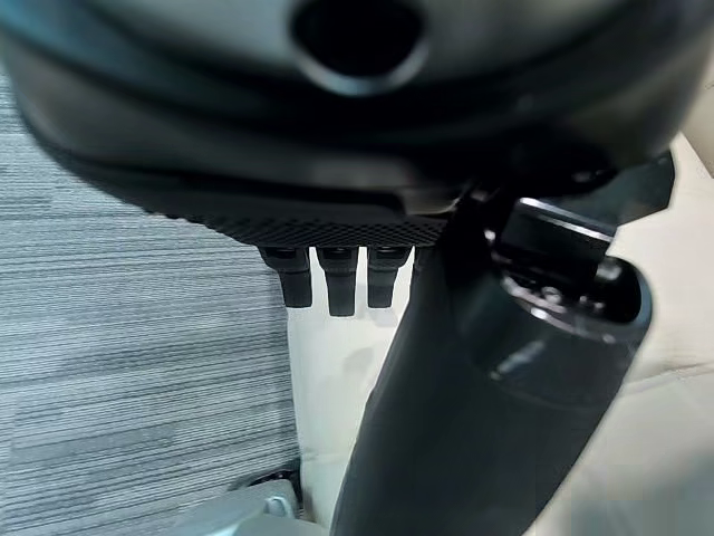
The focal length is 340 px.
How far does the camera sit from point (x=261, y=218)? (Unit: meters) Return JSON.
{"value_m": 0.069}

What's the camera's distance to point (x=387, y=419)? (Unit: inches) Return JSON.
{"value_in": 3.3}

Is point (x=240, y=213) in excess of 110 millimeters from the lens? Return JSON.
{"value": false}

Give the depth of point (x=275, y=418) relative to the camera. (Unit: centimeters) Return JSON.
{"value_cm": 64.5}

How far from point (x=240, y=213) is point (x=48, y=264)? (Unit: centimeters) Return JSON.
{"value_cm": 83.4}

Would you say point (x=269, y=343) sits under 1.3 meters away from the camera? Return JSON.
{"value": true}

